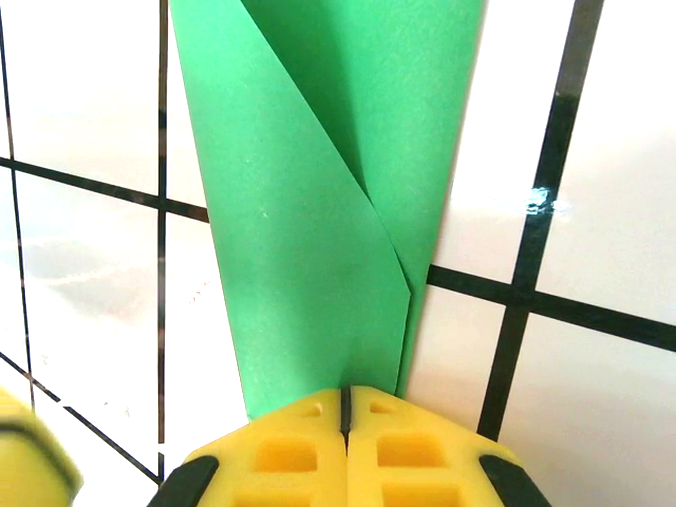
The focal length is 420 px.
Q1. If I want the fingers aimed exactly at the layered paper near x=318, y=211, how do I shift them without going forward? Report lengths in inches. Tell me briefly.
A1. Slide 0.2 in left and 1.6 in up.

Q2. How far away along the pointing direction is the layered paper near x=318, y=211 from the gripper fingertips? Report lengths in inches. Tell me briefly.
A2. Approx. 0.6 in.

